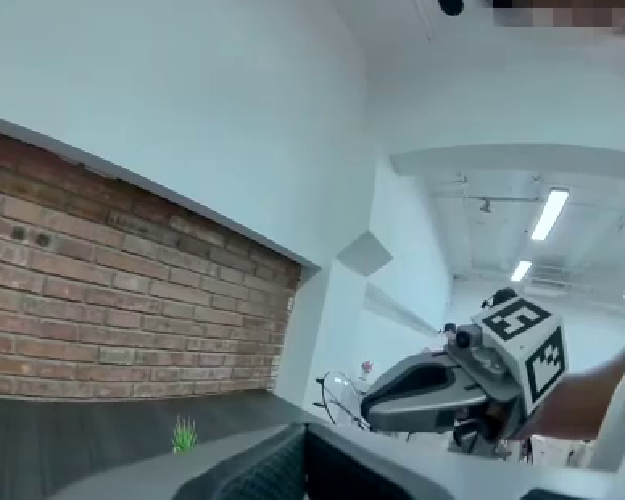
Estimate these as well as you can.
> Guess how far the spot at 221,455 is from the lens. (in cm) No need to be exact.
6 cm
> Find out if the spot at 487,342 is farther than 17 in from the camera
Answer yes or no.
no
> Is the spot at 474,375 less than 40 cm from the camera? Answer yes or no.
yes
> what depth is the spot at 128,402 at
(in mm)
565 mm
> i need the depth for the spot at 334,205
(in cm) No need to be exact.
132 cm
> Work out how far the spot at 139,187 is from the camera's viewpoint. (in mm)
685 mm
